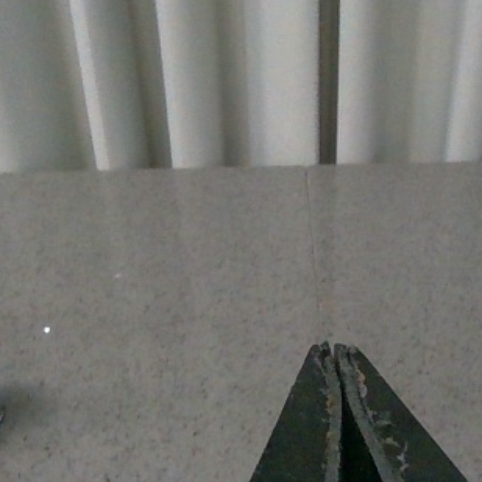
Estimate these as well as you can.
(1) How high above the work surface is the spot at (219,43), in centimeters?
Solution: 12.1 cm
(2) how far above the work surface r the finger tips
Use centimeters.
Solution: 20.6 cm
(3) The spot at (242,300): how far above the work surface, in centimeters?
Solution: 0.0 cm
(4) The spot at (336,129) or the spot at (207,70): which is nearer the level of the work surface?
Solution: The spot at (336,129)
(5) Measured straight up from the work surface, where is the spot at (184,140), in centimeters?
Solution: 2.2 cm
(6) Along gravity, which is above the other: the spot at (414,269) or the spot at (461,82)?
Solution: The spot at (461,82)
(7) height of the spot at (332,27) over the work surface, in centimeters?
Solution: 13.5 cm
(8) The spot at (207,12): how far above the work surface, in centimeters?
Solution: 15.3 cm
